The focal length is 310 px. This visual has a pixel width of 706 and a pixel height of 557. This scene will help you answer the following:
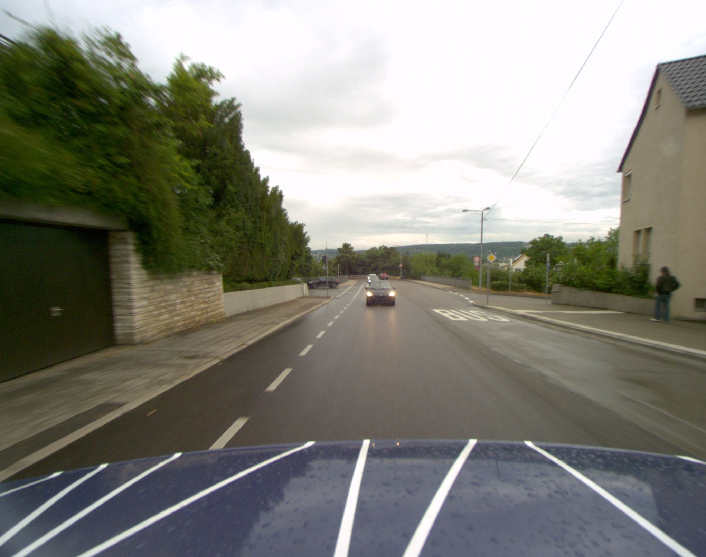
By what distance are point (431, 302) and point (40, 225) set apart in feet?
59.6

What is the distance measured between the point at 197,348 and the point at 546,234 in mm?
58581

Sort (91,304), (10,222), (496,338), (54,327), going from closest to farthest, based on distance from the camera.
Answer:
(10,222) → (54,327) → (91,304) → (496,338)

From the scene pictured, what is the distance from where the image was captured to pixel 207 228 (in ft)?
36.8

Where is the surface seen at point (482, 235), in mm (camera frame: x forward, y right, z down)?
(31828, 13427, -4406)

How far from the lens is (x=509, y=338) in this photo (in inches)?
337

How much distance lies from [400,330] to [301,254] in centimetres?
1606

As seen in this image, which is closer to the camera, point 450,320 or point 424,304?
point 450,320

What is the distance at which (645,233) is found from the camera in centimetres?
1286

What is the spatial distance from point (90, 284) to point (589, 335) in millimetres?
12104

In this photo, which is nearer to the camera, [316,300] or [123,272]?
[123,272]

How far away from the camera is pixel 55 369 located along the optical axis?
237 inches

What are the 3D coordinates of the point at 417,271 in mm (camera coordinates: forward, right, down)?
(71501, 15043, -1546)

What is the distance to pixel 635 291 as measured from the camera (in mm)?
12694

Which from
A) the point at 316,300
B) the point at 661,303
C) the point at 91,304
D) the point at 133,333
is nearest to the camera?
the point at 91,304

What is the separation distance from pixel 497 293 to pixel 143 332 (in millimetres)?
30275

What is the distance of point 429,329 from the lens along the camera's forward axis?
396 inches

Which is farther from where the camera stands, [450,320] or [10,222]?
[450,320]

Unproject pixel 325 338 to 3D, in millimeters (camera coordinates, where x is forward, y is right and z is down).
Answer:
(8903, -755, 1702)

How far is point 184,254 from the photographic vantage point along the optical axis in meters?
8.80

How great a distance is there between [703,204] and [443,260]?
57023 millimetres

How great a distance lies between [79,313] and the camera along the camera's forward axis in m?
6.54

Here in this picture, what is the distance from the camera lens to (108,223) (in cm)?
653
